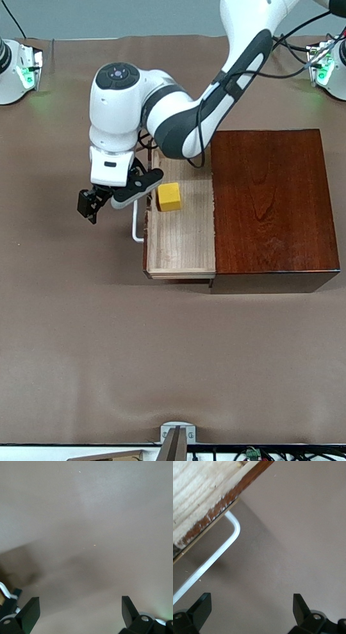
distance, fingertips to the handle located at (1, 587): 0.408 m.
